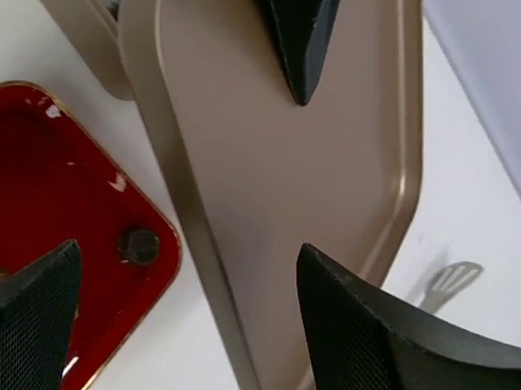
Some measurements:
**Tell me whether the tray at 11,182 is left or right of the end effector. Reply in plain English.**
With respect to the fingers, the tray at 11,182 is located on the left.

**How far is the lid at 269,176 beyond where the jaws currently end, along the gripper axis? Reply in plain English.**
Ignoring sideways offset, the lid at 269,176 is ahead of the fingertips along the gripper's axis by 0.03 metres.

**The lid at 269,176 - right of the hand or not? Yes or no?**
yes

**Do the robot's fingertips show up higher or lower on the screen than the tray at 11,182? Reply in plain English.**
The robot's fingertips are lower in the picture.

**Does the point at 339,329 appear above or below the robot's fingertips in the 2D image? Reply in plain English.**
In the 2D image, the point at 339,329 is below the robot's fingertips.

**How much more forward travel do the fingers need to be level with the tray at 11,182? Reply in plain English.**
The fingertips would come level with the tray at 11,182 after a forward move of 0.11 metres.

